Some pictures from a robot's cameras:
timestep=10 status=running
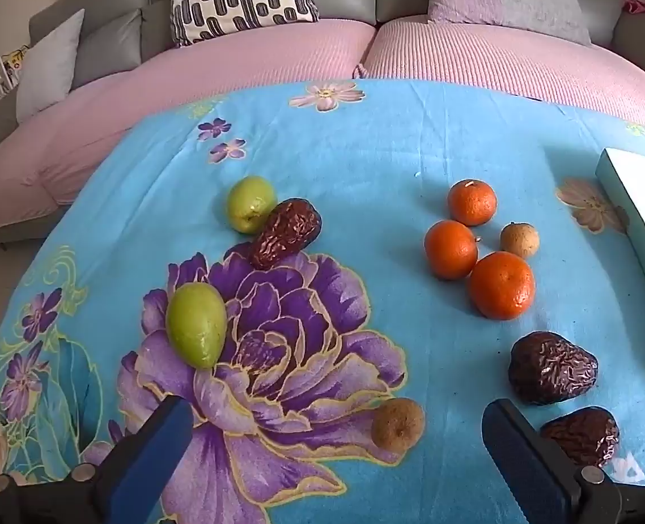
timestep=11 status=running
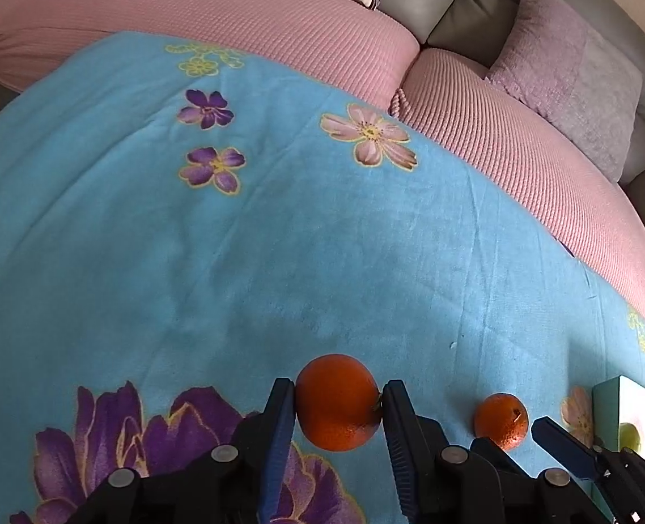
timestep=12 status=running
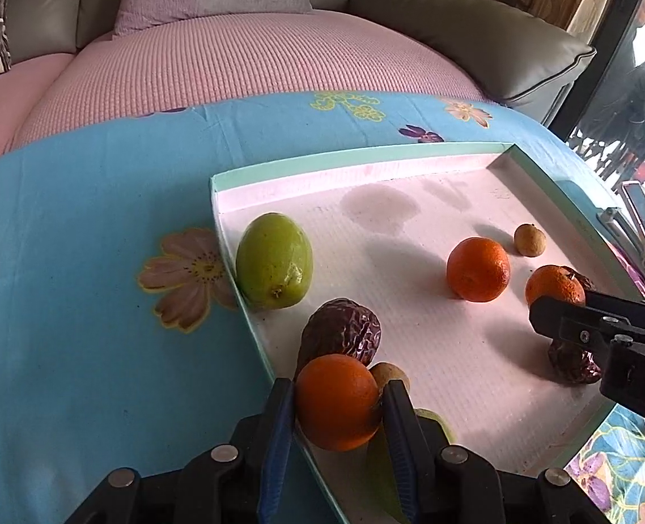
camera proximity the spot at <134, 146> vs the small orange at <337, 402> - The small orange at <337, 402>.
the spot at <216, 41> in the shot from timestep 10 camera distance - 698 millimetres.
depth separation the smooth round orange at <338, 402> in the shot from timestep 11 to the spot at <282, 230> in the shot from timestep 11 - 94 millimetres.
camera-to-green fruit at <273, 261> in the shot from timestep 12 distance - 158 millimetres.
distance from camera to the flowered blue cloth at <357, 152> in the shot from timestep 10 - 301 millimetres.
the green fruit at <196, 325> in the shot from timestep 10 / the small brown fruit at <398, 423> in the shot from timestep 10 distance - 116 millimetres.
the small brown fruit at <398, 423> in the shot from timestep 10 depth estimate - 138 millimetres.
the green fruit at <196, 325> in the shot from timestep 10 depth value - 179 millimetres.
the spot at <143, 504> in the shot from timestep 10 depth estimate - 63 millimetres.
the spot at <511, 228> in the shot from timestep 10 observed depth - 202 millimetres.
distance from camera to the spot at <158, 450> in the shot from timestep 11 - 117 millimetres.
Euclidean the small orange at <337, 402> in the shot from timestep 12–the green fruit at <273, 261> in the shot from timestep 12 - 74 millimetres.
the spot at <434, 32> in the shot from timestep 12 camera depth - 583 millimetres.
